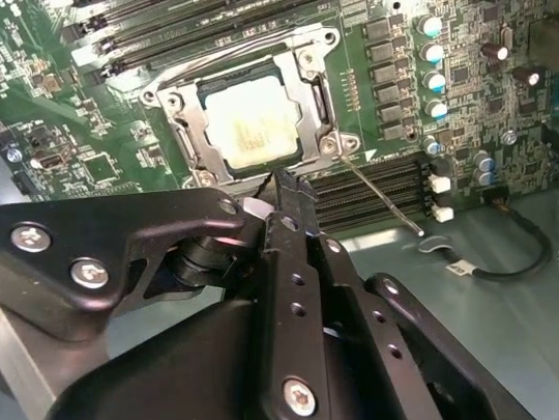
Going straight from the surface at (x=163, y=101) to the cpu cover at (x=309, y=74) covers 0.074 meters.
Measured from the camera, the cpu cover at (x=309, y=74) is 0.202 meters away.
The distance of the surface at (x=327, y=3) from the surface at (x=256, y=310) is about 0.156 meters.
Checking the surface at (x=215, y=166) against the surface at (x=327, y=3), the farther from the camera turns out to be the surface at (x=215, y=166).
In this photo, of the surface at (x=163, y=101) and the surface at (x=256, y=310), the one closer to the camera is the surface at (x=256, y=310).
